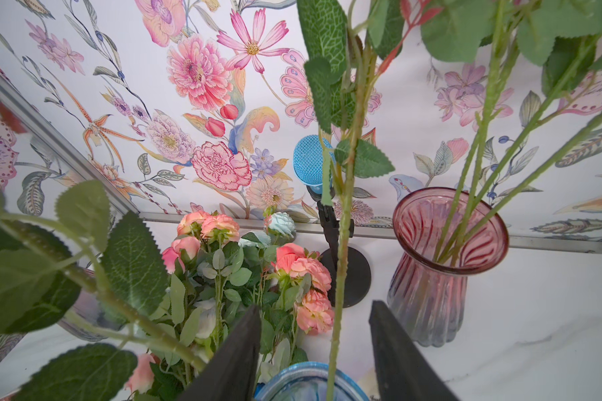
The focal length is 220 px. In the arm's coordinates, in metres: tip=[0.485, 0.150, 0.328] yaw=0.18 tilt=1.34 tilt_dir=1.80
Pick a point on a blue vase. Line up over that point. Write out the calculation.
Blue vase: pixel (310, 380)
Going straight down, the gripper lands at: (342, 379)
Error right in the picture ≈ -0.023 m
Error up in the picture ≈ 0.001 m
Picture right, in the arm's axes = (cos(yaw), sin(yaw)) = (cos(0.18), sin(0.18)) = (0.984, 0.179)
Picture up, in the arm's axes = (-sin(yaw), cos(yaw)) = (-0.179, 0.984)
Move = error right × picture right + error up × picture up = -0.023 × (0.984, 0.179) + 0.001 × (-0.179, 0.984) = (-0.023, -0.003) m
Target = tip + move = (0.485, 0.150) + (-0.023, -0.003) = (0.462, 0.147) m
Length of the move = √((-0.023)² + (-0.003)²) = 0.023 m
Lined up before the move (within 0.02 m)? 0.023 ≥ 0.02, so no
